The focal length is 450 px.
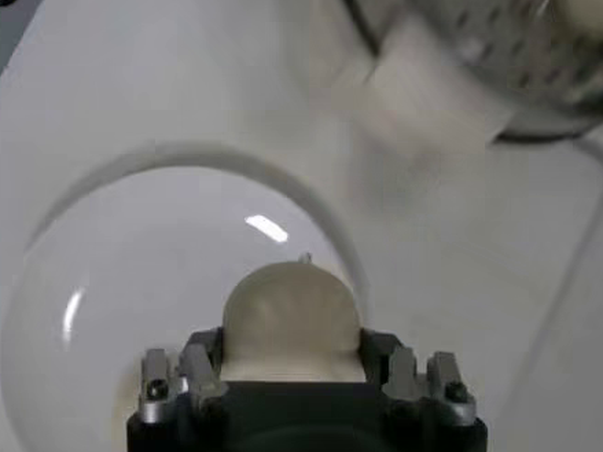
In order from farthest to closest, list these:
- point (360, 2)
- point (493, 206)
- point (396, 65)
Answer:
point (493, 206) → point (360, 2) → point (396, 65)

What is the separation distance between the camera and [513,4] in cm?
33.1

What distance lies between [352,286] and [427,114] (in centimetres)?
24.2

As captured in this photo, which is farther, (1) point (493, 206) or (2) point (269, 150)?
(1) point (493, 206)

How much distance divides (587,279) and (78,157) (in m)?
0.54

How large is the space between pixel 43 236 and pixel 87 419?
17.0 centimetres

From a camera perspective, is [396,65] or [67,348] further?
[67,348]

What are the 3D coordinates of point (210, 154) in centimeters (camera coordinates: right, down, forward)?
(-8.5, -6.6, 41.5)

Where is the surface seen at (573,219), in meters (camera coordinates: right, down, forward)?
(0.307, -0.008, 0.530)

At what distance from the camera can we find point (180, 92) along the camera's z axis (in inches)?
15.93

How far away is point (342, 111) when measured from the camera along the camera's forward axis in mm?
448

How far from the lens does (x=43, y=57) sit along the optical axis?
0.37 metres

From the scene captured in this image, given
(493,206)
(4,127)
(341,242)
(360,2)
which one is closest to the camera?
(360,2)

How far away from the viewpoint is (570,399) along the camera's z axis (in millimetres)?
464

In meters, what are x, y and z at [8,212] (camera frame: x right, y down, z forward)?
(-0.252, -0.012, 0.369)

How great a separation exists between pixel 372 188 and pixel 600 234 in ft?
0.92

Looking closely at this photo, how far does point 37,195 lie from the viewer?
375 mm

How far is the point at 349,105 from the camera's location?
30.8 centimetres

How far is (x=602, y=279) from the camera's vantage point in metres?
0.50

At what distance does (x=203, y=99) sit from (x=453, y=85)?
23.9 cm

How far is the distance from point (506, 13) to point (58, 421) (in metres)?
0.49

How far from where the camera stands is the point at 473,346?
0.51 metres

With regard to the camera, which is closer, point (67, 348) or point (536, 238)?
point (67, 348)
